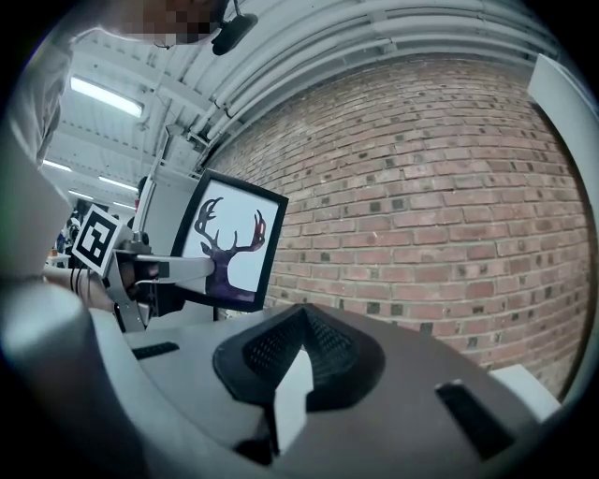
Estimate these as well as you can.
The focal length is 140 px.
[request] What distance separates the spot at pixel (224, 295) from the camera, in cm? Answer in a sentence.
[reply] From the lens, the spot at pixel (224, 295) is about 17 centimeters away.
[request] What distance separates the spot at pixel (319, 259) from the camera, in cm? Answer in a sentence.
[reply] From the lens, the spot at pixel (319, 259) is about 55 centimeters away.
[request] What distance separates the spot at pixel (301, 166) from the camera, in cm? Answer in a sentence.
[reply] From the lens, the spot at pixel (301, 166) is about 70 centimeters away.
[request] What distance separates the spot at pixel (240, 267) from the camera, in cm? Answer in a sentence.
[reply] From the lens, the spot at pixel (240, 267) is about 19 centimeters away.
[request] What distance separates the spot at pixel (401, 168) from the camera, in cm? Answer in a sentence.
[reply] From the lens, the spot at pixel (401, 168) is about 43 centimeters away.
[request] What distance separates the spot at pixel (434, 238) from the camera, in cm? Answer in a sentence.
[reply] From the lens, the spot at pixel (434, 238) is about 35 centimeters away.
